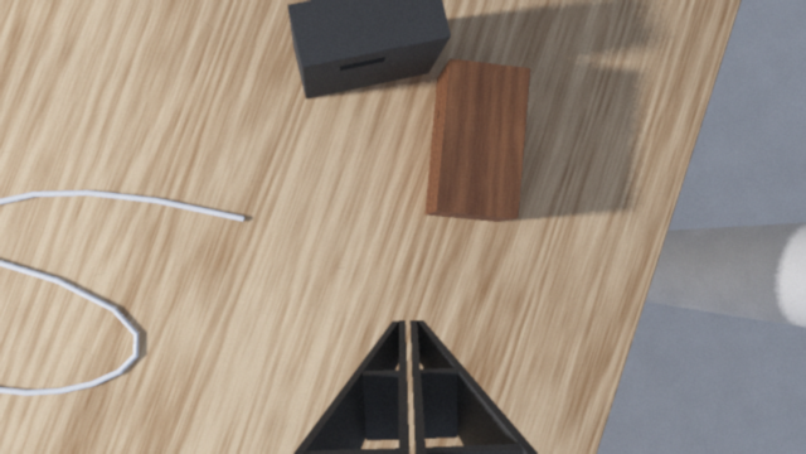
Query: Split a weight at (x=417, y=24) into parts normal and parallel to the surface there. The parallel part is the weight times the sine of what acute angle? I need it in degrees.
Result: 0
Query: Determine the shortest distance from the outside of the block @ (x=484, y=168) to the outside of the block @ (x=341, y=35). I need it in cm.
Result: 0.6
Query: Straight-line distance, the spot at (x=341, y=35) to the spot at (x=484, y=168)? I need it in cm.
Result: 11.5
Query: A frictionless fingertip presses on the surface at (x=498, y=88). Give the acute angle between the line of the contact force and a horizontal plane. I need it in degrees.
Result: 90
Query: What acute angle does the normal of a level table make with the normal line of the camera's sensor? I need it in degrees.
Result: 7
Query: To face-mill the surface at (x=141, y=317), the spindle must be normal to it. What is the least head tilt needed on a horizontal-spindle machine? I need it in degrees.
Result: 90
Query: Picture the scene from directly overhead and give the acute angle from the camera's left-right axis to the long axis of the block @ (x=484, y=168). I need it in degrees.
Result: 85
